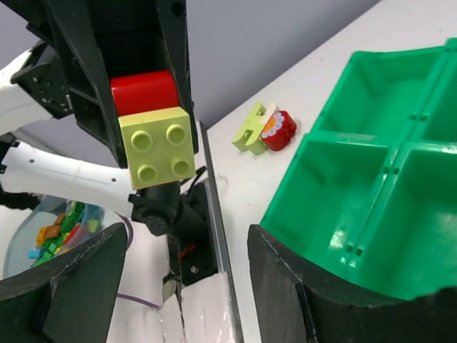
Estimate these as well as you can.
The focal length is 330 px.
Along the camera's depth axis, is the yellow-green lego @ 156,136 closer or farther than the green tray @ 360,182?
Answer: closer
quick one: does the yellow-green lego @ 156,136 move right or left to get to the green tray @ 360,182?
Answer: right
